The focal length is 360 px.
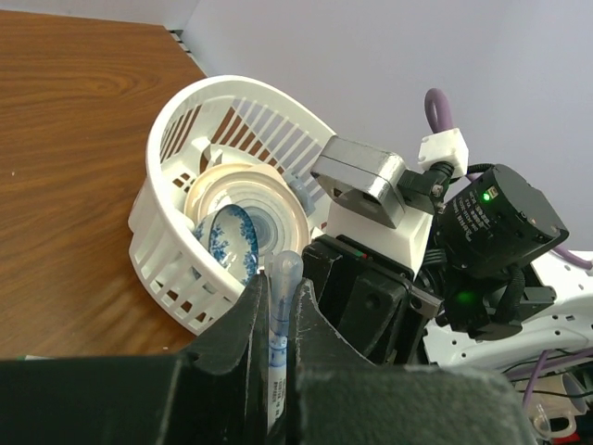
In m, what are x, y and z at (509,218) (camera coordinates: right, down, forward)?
(0.119, -0.004, 0.206)

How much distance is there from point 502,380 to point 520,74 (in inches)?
26.80

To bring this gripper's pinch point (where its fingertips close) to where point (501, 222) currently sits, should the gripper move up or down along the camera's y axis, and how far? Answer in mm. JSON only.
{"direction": "up", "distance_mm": 26}

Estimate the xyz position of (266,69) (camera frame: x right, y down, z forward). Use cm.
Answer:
(-7.8, -33.8, 78.3)

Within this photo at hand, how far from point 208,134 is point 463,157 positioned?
0.496 m

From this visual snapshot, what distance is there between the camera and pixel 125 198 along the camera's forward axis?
0.495 metres

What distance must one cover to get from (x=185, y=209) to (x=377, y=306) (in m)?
0.399

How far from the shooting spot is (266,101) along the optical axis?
23.53 inches

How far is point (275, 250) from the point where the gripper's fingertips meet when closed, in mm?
415

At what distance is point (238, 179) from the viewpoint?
56.7cm

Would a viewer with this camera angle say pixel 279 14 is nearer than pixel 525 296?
No

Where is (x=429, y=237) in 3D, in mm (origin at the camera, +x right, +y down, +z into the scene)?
(86, 8, 245)

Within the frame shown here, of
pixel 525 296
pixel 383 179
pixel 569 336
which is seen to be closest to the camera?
pixel 383 179

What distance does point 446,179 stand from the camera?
0.161 m

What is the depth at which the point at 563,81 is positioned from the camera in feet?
1.793

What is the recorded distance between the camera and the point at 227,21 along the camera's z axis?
0.786 m

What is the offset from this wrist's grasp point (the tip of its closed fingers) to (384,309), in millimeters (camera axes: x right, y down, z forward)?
(47, 15, 22)

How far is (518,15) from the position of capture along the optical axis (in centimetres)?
54.4

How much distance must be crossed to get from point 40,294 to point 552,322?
22.48 inches

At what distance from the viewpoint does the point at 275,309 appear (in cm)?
14.0

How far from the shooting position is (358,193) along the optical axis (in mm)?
166

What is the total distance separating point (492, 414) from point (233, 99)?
582 mm

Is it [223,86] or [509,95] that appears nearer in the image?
[223,86]

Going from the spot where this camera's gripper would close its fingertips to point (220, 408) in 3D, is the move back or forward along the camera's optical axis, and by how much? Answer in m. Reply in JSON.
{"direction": "back", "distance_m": 0.093}

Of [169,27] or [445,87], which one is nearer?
[445,87]

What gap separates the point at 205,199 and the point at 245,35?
453 mm

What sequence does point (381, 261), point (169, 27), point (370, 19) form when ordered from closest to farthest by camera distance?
point (381, 261)
point (370, 19)
point (169, 27)
